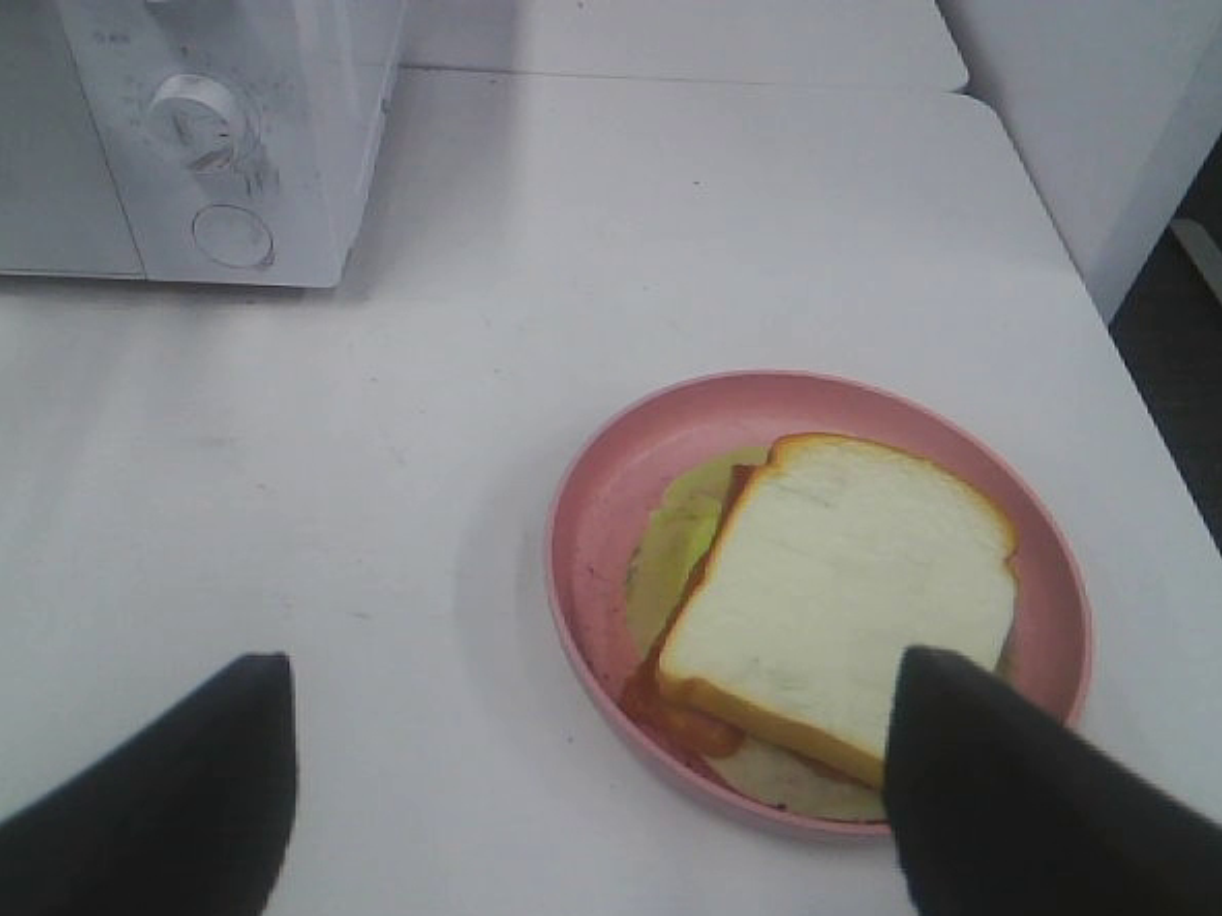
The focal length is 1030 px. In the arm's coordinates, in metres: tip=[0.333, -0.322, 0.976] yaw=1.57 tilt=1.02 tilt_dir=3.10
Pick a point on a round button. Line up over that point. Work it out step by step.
Round button: pixel (232, 236)
Where the gripper would land: below the picture
Error right in the picture ≈ -0.146 m
Error up in the picture ≈ 0.331 m
Picture right, in the arm's axes = (cos(yaw), sin(yaw)) = (cos(1.57), sin(1.57)) = (0.001, 1.000)
Picture up, in the arm's axes = (-sin(yaw), cos(yaw)) = (-1.000, 0.001)
Move = error right × picture right + error up × picture up = -0.146 × (0.001, 1.000) + 0.331 × (-1.000, 0.001) = (-0.331, -0.146) m
New position = tip + move = (0.333, -0.322) + (-0.331, -0.146) = (0.002, -0.468) m
Length of the move = √((-0.331)² + (-0.146)²) = 0.362 m
Already lined up (within 0.02 m)? 0.362 ≥ 0.02, so no
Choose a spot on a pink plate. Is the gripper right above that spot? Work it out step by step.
Pink plate: pixel (691, 422)
Where the gripper would land: below the picture
Error right in the picture ≈ 0.067 m
Error up in the picture ≈ 0.242 m
Picture right, in the arm's axes = (cos(yaw), sin(yaw)) = (cos(1.57), sin(1.57)) = (0.001, 1.000)
Picture up, in the arm's axes = (-sin(yaw), cos(yaw)) = (-1.000, 0.001)
Move = error right × picture right + error up × picture up = 0.067 × (0.001, 1.000) + 0.242 × (-1.000, 0.001) = (-0.242, 0.067) m
New position = tip + move = (0.333, -0.322) + (-0.242, 0.067) = (0.091, -0.255) m
Length of the move = √((-0.242)² + 0.067²) = 0.251 m
Lined up (within 0.02 m)? 0.251 ≥ 0.02, so no
